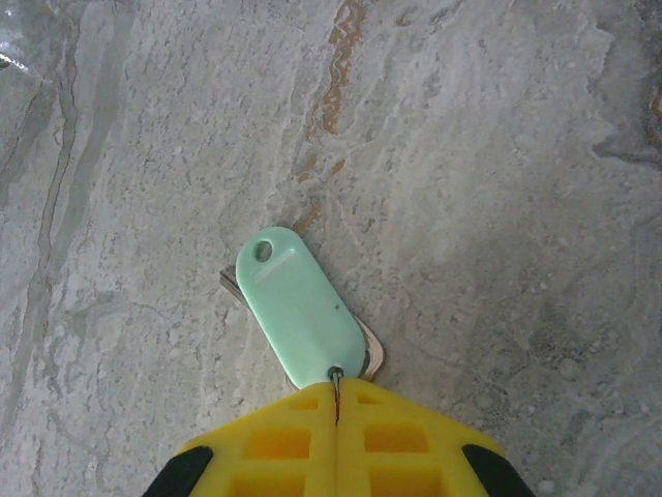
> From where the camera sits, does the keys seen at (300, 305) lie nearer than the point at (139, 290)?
Yes
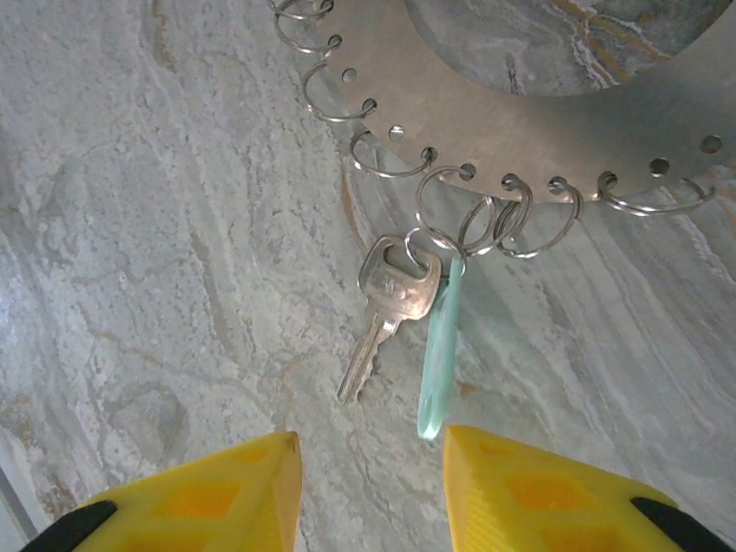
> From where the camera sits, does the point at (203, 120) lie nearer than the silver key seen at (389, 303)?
No
